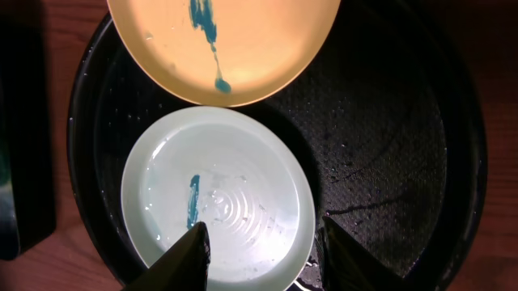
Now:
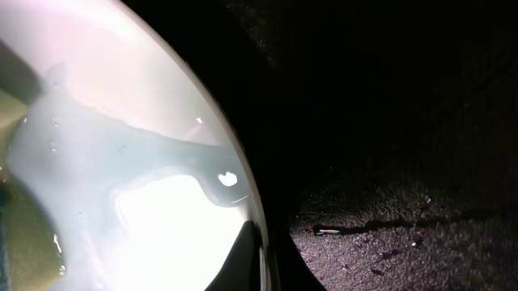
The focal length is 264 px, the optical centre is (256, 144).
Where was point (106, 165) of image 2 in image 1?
[224, 181]
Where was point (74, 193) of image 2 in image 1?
[202, 193]
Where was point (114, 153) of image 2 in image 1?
[230, 176]
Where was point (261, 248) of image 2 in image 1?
on the gripper
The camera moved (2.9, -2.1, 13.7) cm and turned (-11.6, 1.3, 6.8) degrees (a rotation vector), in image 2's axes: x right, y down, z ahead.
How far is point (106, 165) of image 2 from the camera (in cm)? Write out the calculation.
In image 1: (224, 181)
Lens distortion: small
Corrected for the turn = (224, 181) rotated by (11.6, -1.3, -6.8) degrees = (220, 131)
Shift in x = 220 − 106 = 114 px
Pixels from centre = 220 − 256 = -36 px
Depth = (focal length × move right − pixels from centre × move ahead) / shift = (264 × 2.9 − (-36) × 13.7) / 114 = (765.6 − (-493.2)) / 114 = 1258.8 / 114 = 11.0 cm
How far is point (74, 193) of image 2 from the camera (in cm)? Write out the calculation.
In image 1: (202, 193)
Lens distortion: small
Corrected for the turn = (202, 193) rotated by (11.6, -1.3, -6.8) degrees = (200, 146)
Shift in x = 200 − 74 = 126 px
Pixels from centre = 200 − 256 = -56 px
Depth = (focal length × move right − pixels from centre × move ahead) / shift = (264 × 2.9 − (-56) × 13.7) / 126 = (765.6 − (-767.2)) / 126 = 1532.8 / 126 = 12.2 cm
